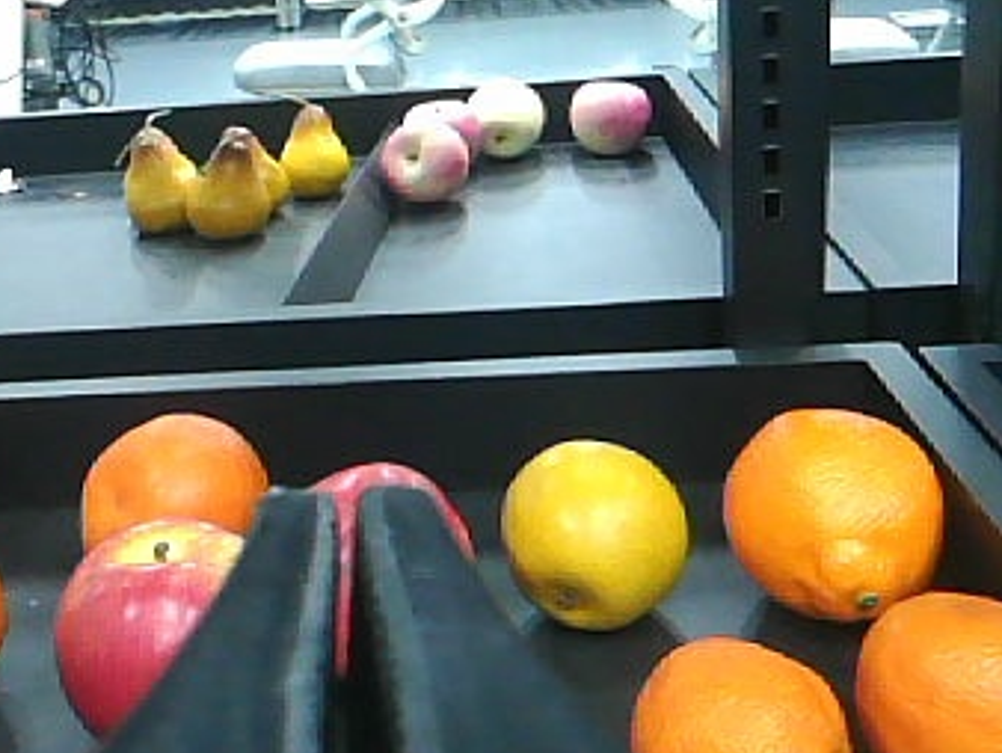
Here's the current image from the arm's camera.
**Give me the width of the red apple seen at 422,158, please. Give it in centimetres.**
8.6 centimetres wide.

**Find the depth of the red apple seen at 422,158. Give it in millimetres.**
The depth is 1355 millimetres.

